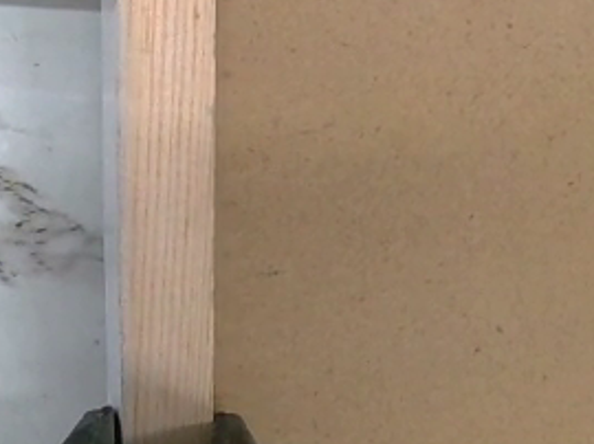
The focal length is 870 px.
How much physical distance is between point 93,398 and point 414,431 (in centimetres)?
6.4

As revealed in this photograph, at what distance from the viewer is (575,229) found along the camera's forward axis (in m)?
0.166

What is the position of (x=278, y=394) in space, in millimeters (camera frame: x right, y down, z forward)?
(-3, 31, 153)

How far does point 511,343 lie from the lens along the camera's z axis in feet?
0.539

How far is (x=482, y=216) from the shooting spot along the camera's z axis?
0.526ft

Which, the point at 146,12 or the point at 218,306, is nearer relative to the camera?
the point at 146,12

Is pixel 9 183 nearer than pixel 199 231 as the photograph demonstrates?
No

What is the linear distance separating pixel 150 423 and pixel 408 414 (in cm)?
5.4

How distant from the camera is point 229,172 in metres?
0.149

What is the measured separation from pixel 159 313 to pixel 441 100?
0.208 ft

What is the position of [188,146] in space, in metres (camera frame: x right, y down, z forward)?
(-0.016, -0.011, 0.129)

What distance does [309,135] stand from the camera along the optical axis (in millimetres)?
151

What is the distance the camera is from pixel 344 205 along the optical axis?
15.3 centimetres

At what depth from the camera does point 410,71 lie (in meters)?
0.155

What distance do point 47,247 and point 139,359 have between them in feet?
0.159

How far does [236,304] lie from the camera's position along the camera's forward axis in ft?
0.494

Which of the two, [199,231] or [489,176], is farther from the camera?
[489,176]

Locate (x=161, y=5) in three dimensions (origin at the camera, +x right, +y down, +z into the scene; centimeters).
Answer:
(-2.0, -3.1, 12.8)

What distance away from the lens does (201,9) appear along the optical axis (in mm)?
130
